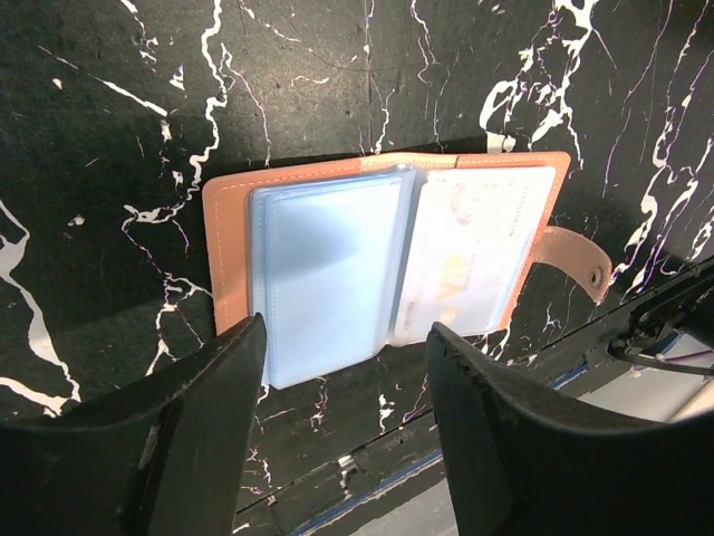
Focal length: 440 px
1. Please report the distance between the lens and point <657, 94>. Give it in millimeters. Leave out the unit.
230
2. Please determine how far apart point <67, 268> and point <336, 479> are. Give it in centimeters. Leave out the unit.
23.3
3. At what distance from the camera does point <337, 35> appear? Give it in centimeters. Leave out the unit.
13.6
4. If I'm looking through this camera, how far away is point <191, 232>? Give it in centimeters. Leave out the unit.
15.0
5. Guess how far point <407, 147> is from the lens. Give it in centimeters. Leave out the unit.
17.3
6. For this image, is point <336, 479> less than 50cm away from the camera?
Yes
